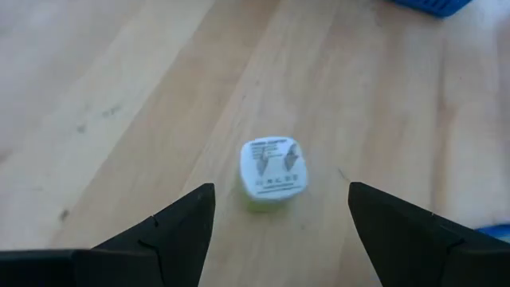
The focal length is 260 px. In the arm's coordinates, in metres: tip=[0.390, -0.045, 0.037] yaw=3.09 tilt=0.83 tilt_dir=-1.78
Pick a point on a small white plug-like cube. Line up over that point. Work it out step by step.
Small white plug-like cube: pixel (273, 173)
Going straight down, the gripper lands at: (275, 198)
Offset right in the image ≈ -0.002 m
Offset up in the image ≈ 0.011 m
Image right, in the arm's axes = (cos(yaw), sin(yaw)) = (cos(3.09), sin(3.09)) = (-0.999, 0.052)
Image up, in the arm's axes = (-sin(yaw), cos(yaw)) = (-0.052, -0.999)
Move = offset right * image right + offset up * image up = -0.002 * (-0.999, 0.052) + 0.011 * (-0.052, -0.999) = (0.001, -0.011) m
New position = tip + move = (0.390, -0.045) + (0.001, -0.011) = (0.391, -0.056) m
Distance to move = sqrt(0.001^2 + (-0.011)^2) = 0.011 m
Lined up already (within 0.02 m)? 0.011 < 0.02, so yes
